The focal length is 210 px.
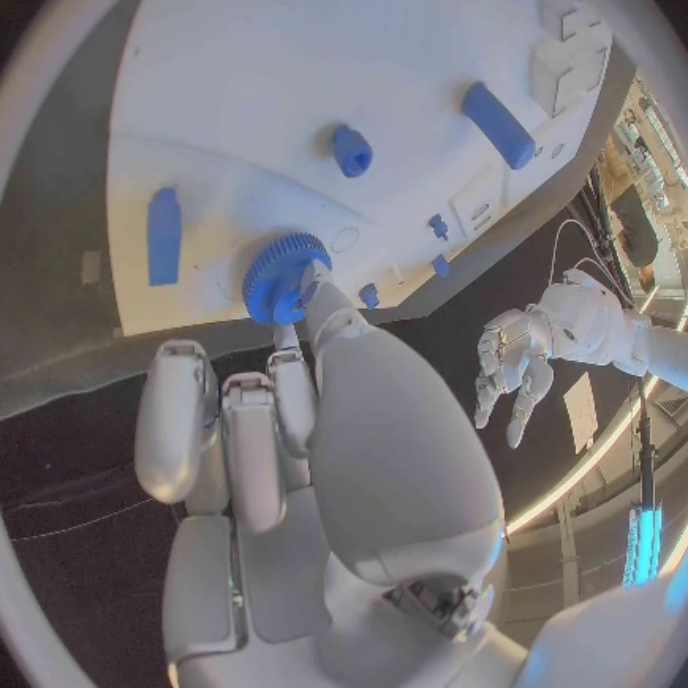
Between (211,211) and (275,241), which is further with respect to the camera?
(275,241)

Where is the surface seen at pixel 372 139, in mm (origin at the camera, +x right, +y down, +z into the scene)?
(14, -83, 90)

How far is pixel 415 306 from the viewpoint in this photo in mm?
495

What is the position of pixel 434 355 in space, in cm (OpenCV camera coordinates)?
(42.7, 4.0, 96.1)

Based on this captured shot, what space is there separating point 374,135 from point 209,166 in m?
0.08

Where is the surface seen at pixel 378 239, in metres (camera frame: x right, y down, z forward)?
(0.031, -0.074, 0.180)

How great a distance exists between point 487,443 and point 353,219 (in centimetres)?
110.5

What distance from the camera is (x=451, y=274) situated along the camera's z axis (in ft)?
1.34

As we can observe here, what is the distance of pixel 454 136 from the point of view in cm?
10.3

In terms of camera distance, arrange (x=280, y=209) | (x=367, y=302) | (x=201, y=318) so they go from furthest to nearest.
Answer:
(x=367, y=302) → (x=201, y=318) → (x=280, y=209)

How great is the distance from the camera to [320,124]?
7.4 centimetres

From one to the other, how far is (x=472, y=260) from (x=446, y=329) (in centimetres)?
58.5

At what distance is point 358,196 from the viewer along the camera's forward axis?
0.412 feet

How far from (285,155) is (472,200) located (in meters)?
0.20

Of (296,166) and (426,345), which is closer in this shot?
(296,166)

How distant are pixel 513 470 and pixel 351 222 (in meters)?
1.23

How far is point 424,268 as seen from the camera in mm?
302

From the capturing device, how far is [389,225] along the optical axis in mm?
169

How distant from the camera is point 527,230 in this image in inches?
16.44

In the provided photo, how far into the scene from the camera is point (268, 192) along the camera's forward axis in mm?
94

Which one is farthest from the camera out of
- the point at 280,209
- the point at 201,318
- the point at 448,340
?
the point at 448,340

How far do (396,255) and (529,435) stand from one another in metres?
1.14
